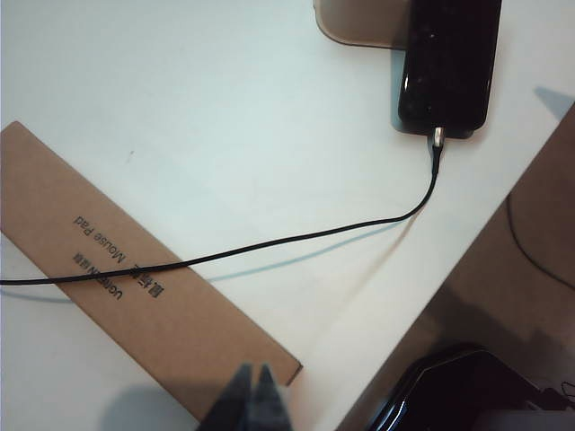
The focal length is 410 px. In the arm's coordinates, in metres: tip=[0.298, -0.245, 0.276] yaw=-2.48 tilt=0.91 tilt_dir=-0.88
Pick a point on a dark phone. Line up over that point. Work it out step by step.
Dark phone: pixel (452, 38)
Spot straight below the gripper: (293, 388)
Error right in the image ≈ 0.141 m
Error up in the image ≈ 0.302 m
Image right, in the arm's axes = (cos(yaw), sin(yaw)) = (cos(-2.48), sin(-2.48)) = (-0.789, -0.614)
Image up, in the arm's axes = (-sin(yaw), cos(yaw)) = (0.614, -0.789)
Move = error right * image right + error up * image up = 0.141 * (-0.789, -0.614) + 0.302 * (0.614, -0.789) = (0.074, -0.325) m
Target = tip + move = (0.298, -0.245) + (0.074, -0.325) = (0.372, -0.570) m
Length of the move = sqrt(0.074^2 + (-0.325)^2) = 0.333 m
Lined up to begin with (within 0.02 m)? 0.333 >= 0.02, so no
